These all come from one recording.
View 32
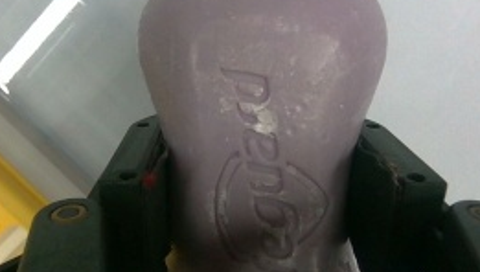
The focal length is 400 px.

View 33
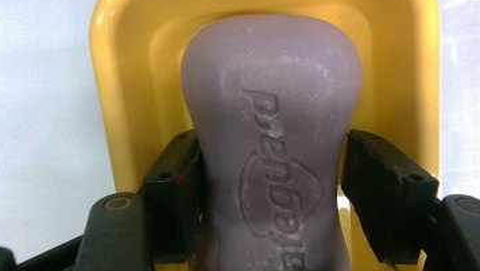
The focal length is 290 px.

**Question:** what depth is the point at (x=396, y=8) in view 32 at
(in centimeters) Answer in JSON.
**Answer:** {"value_cm": 14.7}

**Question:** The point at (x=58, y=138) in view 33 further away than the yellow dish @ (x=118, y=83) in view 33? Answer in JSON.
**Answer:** {"value": true}

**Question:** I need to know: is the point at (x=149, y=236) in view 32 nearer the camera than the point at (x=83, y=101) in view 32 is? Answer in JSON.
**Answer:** {"value": true}

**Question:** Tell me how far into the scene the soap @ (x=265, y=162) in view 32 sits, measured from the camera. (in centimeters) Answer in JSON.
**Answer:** {"value_cm": 6.9}

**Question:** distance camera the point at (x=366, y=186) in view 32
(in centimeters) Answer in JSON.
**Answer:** {"value_cm": 7.9}

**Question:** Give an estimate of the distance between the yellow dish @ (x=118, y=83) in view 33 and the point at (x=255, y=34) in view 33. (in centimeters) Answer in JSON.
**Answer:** {"value_cm": 3.7}

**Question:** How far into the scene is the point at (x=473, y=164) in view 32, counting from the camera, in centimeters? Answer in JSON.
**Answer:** {"value_cm": 15.9}

